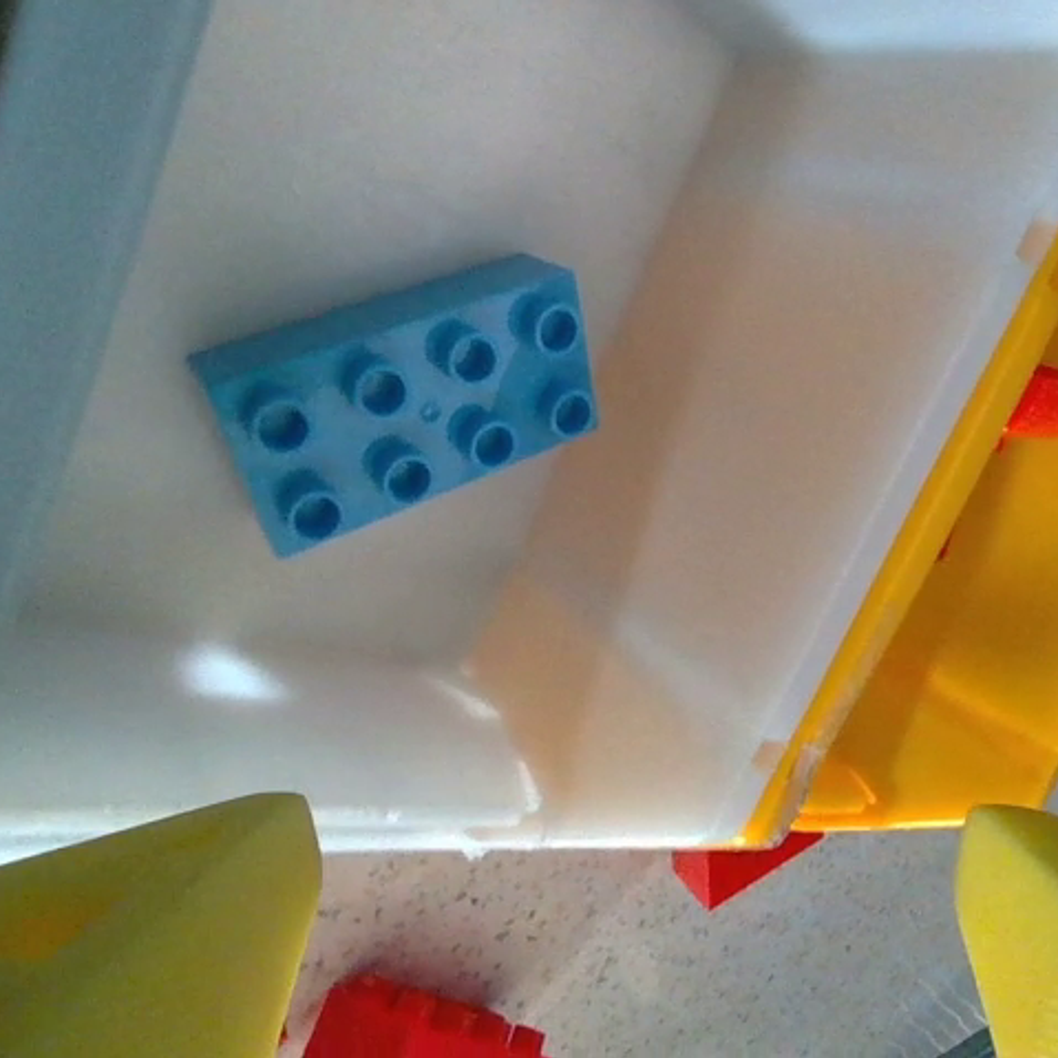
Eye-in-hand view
What's the physical length of the blue lego at (365,409) (m)? Digits only.
Answer: 0.062
Guess how far the blue lego at (365,409) is from the lens. Answer in m. Digits only.
Answer: 0.136
Width across the blue lego at (365,409), please. Answer in m. Digits only.
Answer: 0.035
